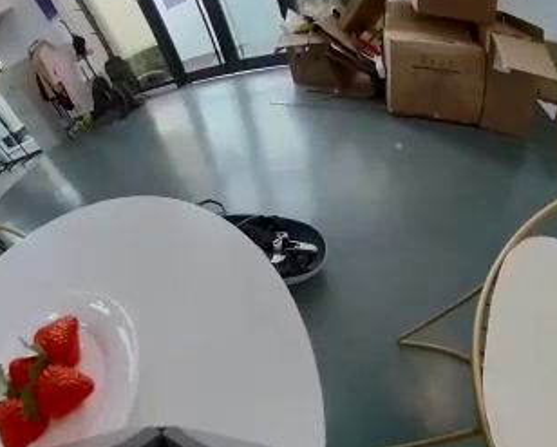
**The surface at [198, 60] farther than the surface at [111, 151] by?**
0.71 m.

**the depth at the surface at [330, 388]?**
0.71 m.

**What depth does the camera see the surface at [60, 221] at?**
0.28 m.

**How far from the surface at [198, 60] is the surface at [330, 388]?**
3.82 m.

**Now find how far the surface at [243, 134] is from the surface at [31, 205].**
2.38 m.

**Give me the depth of the surface at [31, 205].**
2.23 m.

**The surface at [111, 151] from the surface at [60, 221], distance?**
2.89 m.

